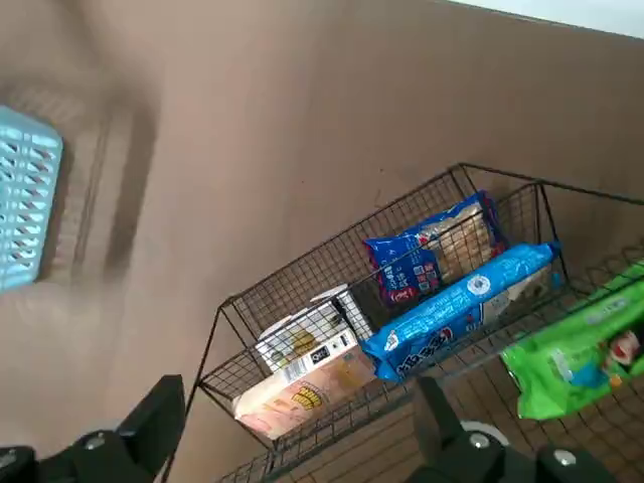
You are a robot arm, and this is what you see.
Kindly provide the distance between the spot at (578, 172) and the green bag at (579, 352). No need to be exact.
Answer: About 0.47 m.
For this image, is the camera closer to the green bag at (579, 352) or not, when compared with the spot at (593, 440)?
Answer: Yes.
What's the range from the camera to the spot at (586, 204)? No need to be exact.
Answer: About 0.59 m.
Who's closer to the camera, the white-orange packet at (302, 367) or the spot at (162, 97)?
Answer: The white-orange packet at (302, 367).
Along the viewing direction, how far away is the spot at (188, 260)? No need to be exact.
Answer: About 0.62 m.
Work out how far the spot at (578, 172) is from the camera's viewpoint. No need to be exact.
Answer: About 0.59 m.
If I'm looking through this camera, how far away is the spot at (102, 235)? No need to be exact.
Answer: About 0.62 m.
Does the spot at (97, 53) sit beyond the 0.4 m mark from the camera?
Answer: Yes.
